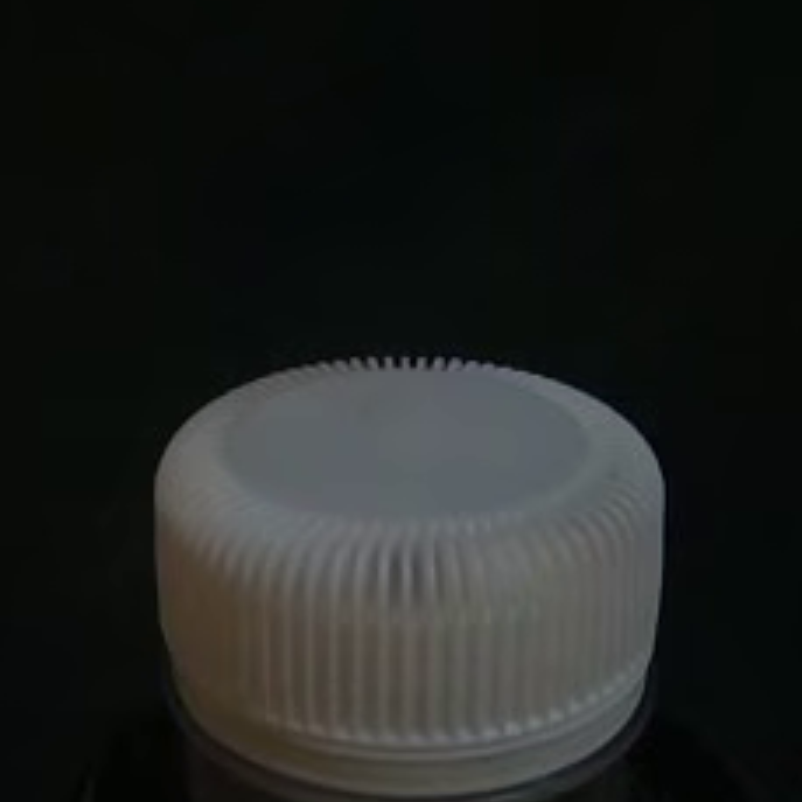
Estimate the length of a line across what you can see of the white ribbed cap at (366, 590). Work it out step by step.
Actual size: about 2.7 cm
Edges: (159, 590), (660, 590)
Size in the image = 660 - 159 = 501 px
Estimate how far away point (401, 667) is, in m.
0.07
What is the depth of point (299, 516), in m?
0.07
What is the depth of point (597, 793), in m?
0.08
